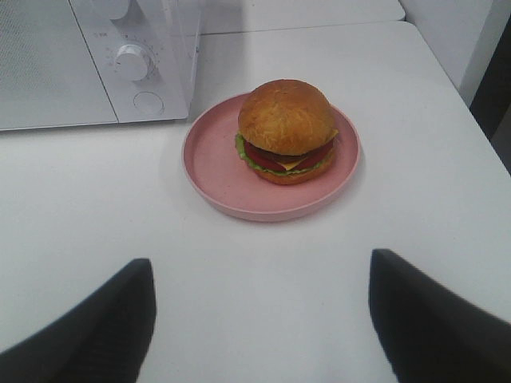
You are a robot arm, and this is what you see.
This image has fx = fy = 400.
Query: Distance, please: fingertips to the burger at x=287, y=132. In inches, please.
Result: 11.2
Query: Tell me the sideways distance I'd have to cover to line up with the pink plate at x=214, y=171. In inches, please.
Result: left: 1.7
